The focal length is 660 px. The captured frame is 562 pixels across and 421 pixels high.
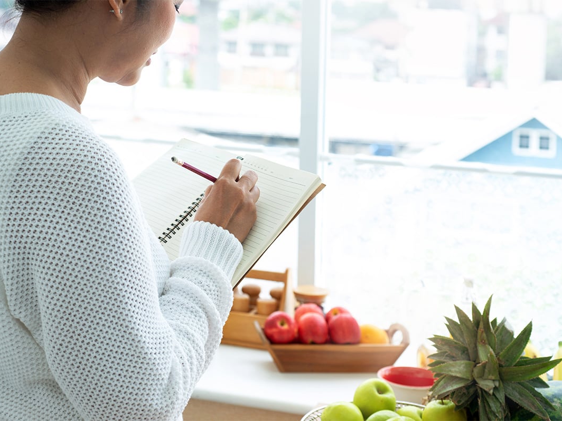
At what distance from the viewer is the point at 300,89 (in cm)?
180

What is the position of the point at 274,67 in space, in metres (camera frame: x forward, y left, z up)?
(1.83, 0.02, 0.40)

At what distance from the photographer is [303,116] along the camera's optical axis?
1.79 metres

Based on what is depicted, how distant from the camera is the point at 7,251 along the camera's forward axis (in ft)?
1.89

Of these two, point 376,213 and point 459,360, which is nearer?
point 459,360

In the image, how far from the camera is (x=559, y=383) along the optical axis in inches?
43.3

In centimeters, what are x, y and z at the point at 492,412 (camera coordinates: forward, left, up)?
(100, -32, -30)

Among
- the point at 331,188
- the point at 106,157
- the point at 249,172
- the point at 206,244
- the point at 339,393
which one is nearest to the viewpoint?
the point at 106,157

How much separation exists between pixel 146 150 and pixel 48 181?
4.83ft

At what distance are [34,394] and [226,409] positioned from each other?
3.31 feet

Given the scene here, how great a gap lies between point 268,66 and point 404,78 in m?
0.38

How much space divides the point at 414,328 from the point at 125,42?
1.28m

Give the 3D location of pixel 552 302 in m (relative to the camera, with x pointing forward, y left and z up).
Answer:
(1.67, -0.68, -0.23)

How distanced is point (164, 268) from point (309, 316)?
97cm

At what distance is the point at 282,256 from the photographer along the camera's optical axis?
6.28 ft

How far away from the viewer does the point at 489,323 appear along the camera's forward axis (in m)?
1.07

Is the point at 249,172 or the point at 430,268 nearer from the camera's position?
the point at 249,172

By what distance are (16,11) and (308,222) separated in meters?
1.19

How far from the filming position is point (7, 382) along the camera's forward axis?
25.6 inches

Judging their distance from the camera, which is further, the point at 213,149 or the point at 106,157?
the point at 213,149

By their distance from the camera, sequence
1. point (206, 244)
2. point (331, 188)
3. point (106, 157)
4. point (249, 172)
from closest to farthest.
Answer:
point (106, 157)
point (206, 244)
point (249, 172)
point (331, 188)

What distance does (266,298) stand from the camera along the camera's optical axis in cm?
183

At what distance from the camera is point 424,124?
67.9 inches
